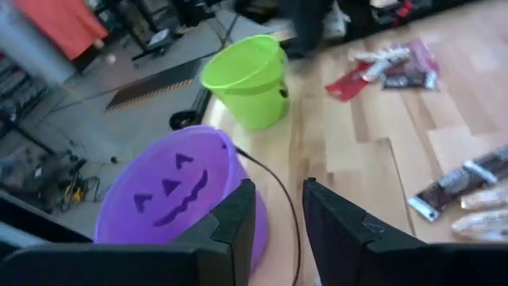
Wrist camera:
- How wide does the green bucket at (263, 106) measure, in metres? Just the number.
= 0.168
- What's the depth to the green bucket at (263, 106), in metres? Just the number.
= 0.438
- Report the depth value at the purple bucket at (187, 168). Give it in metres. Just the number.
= 0.366
